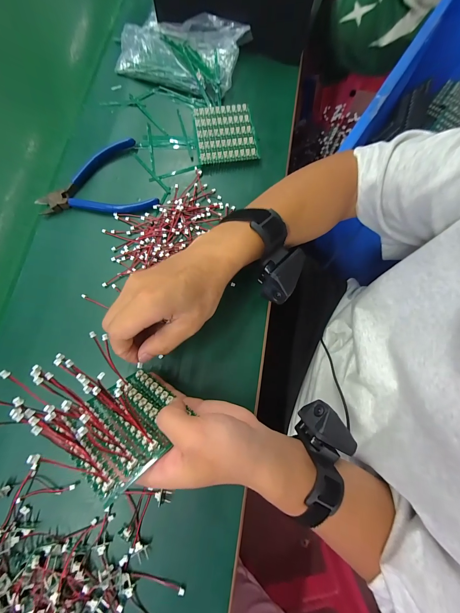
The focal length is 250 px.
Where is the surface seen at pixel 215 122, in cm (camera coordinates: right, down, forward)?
(-1.9, -25.0, 34.2)

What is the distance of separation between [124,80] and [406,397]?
0.57m

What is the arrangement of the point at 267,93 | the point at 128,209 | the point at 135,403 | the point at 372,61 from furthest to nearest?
the point at 372,61, the point at 267,93, the point at 128,209, the point at 135,403

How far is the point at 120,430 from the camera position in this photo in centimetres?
20.2

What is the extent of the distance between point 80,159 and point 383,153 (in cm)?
37.9

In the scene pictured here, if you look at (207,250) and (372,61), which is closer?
(207,250)

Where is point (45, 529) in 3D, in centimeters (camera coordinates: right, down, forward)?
(-17.5, 21.1, 23.8)

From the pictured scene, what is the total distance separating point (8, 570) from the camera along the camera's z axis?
224mm

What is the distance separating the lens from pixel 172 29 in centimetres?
39.2

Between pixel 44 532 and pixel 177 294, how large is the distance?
0.26m

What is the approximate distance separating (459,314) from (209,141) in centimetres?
34.6

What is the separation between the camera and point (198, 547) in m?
0.24

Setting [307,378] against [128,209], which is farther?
[307,378]

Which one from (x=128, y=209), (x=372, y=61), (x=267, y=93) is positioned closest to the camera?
(x=128, y=209)

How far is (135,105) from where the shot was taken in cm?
36.5

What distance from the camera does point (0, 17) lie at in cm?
68.7

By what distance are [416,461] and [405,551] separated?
0.247ft

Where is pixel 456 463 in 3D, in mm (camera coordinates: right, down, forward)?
(180, 125, 200)

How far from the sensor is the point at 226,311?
1.001 feet

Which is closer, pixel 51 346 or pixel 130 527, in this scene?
pixel 130 527

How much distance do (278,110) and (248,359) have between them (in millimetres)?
363

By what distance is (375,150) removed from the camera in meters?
0.27

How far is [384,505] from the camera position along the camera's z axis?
24.6cm
